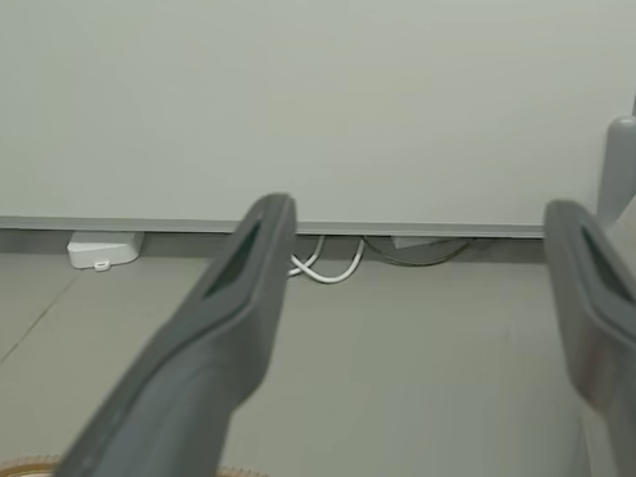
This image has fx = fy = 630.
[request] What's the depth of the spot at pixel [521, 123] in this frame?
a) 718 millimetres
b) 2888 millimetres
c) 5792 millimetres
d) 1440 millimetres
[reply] a) 718 millimetres
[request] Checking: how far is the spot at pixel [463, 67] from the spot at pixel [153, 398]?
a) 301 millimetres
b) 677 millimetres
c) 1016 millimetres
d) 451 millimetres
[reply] b) 677 millimetres
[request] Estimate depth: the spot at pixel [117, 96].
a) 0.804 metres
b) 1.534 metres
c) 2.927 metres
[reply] a) 0.804 metres
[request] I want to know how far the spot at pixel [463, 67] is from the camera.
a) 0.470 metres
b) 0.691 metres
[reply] b) 0.691 metres
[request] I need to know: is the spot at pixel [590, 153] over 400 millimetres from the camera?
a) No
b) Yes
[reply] b) Yes
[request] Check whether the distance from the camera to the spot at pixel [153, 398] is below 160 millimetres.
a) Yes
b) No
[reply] a) Yes
